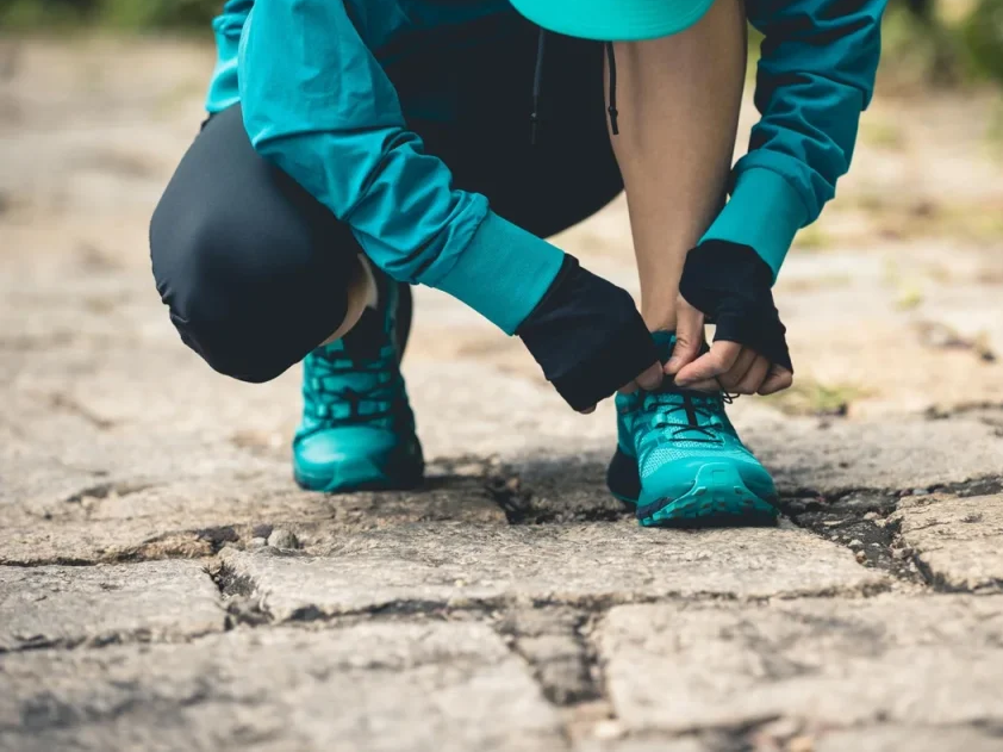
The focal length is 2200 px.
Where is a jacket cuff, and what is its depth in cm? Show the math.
Position in the image: (503, 273)
Edge pixels: (454, 296), (554, 246)
Apparent size = √((554 - 454)² + (296 - 246)²) = 112 px
Physical size ≈ 7.7 cm
Distance from the camera = focal length · physical size / apparent size = 2200 · 7.7 / 112 = 151.2 cm
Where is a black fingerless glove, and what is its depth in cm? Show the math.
Position in the image: (587, 336)
Edge pixels: (559, 272), (612, 392)
Apparent size = √((612 - 559)² + (392 - 272)²) = 131 px
Physical size ≈ 9.1 cm
Distance from the camera = focal length · physical size / apparent size = 2200 · 9.1 / 131 = 152.8 cm
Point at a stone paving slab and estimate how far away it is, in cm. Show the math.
Position in the image: (543, 566)
Edge pixels: (225, 571), (874, 571)
Apparent size = 874 - 225 = 649 px
Physical size ≈ 43.8 cm
Distance from the camera = focal length · physical size / apparent size = 2200 · 43.8 / 649 = 148.5 cm
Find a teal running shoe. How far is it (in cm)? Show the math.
Position in the image: (359, 406)
Edge pixels: (344, 490), (384, 278)
Apparent size = √((384 - 344)² + (490 - 278)²) = 216 px
Physical size ≈ 17.2 cm
Distance from the camera = focal length · physical size / apparent size = 2200 · 17.2 / 216 = 175.2 cm
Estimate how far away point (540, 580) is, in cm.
146.1
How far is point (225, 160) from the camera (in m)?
1.601
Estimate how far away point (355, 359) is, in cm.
174.4
